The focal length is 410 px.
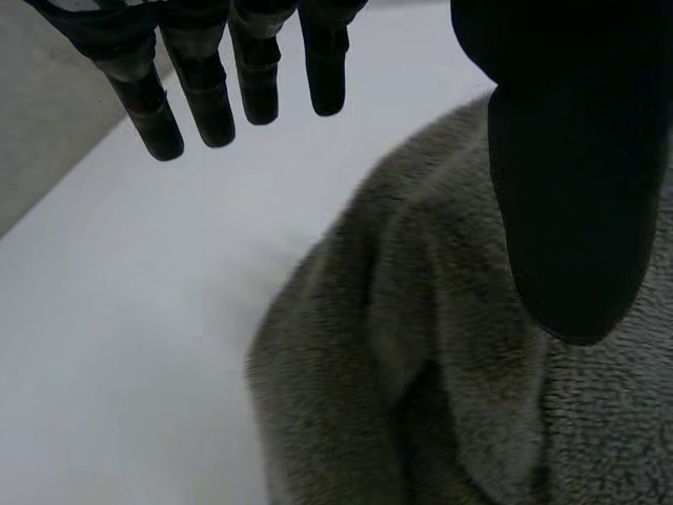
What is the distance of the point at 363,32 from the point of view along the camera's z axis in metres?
0.508

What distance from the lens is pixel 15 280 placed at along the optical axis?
1.659ft

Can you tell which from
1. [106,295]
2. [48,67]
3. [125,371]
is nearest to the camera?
[125,371]

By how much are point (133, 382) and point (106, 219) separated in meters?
0.248

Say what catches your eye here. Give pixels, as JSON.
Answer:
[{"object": "towel", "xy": [442, 380]}]

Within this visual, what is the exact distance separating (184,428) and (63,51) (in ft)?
1.828

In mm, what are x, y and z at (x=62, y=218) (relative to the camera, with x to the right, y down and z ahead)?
(-370, -51, 551)

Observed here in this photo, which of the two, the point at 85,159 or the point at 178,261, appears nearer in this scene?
the point at 178,261

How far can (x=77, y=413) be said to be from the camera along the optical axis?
0.352m

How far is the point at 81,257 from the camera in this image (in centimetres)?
48.4

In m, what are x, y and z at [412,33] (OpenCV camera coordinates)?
(0.086, -0.256, 0.471)

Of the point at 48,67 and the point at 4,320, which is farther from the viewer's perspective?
the point at 48,67

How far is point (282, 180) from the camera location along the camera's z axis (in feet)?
1.412

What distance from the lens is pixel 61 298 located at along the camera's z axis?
453 millimetres

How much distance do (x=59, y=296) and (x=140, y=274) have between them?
0.362 feet

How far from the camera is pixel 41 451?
0.342 meters

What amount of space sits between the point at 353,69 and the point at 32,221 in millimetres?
487

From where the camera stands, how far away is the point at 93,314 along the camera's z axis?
1.376 ft
